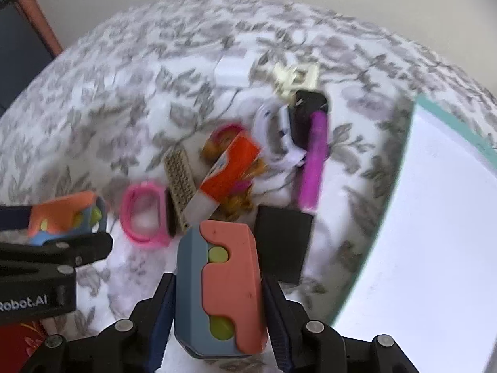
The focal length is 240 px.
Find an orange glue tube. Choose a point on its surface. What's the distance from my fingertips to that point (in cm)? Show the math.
Where the fingertips would meet: pixel (218, 283), depth ≈ 12.9 cm
Orange glue tube: pixel (241, 153), depth ≈ 16.5 cm
Ahead = object depth − fingertip depth = 16.5 − 12.9 = 3.6 cm
Right of the fingertips ≈ 1.7 cm
Down from the fingertips ≈ -7.9 cm
Straight-line distance = √(ahead² + right² + down²) = √(3.6² + 1.7² + (-7.9)²) = 8.8 cm
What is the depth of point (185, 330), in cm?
9.7
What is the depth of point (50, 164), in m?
0.282
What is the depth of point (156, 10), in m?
0.465
